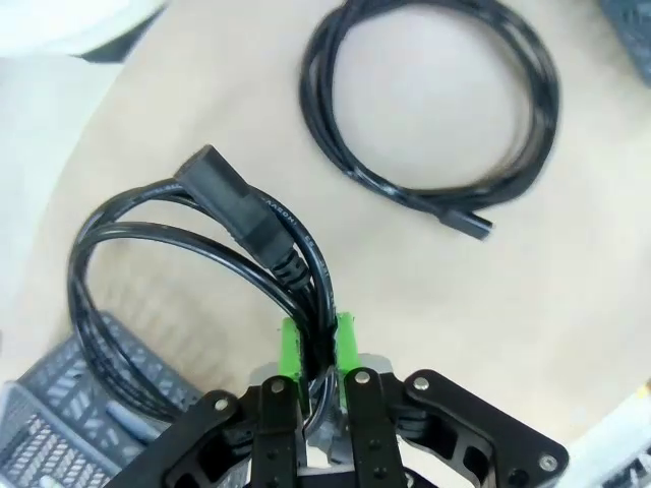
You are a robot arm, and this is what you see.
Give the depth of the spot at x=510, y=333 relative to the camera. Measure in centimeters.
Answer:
28 cm.
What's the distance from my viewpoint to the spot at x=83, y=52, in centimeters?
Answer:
20 cm.
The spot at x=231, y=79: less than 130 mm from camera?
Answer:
No.
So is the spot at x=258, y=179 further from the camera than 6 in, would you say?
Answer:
Yes.
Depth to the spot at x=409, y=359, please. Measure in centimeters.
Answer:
29 cm.
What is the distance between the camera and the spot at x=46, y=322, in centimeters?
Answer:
30 cm.
